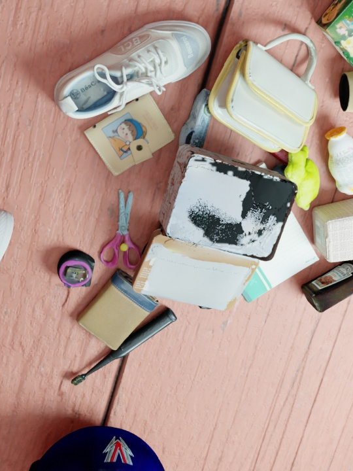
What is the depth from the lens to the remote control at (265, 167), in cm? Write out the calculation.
Opposite edges: (257, 162), (285, 231)
Physical span parallel to the image plane ≈ 12.1 cm
Span in the image = √((285 − 257)² + (231 − 162)²) = 74 px
Focal length ≈ 600 px
Distance from the camera = focal length × physical span / span in the image = 600 × 12.1 / 74 = 98.1 cm
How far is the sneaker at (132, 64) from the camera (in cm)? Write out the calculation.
Opposite edges: (65, 114), (203, 27)
Physical span parallel to the image plane ≈ 23.0 cm
Span in the image = √((203 − 65)² + (114 − 27)²) = 163 px
Distance from the camera = focal length × physical span / span in the image = 600 × 23.0 / 163 = 84.7 cm
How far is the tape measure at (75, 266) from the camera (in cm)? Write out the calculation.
Opposite edges: (75, 249), (75, 287)
Physical span parallel to the image plane ≈ 6.1 cm
Span in the image = 287 − 249 = 38 px
Distance from the camera = focal length × physical span / span in the image = 600 × 6.1 / 38 = 96.3 cm
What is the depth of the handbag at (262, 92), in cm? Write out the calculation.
Opposite edges: (289, 33), (289, 152)
Physical span parallel to the image plane ≈ 17.7 cm
Span in the image = 152 − 33 = 119 px
Distance from the camera = focal length × physical span / span in the image = 600 × 17.7 / 119 = 89.2 cm
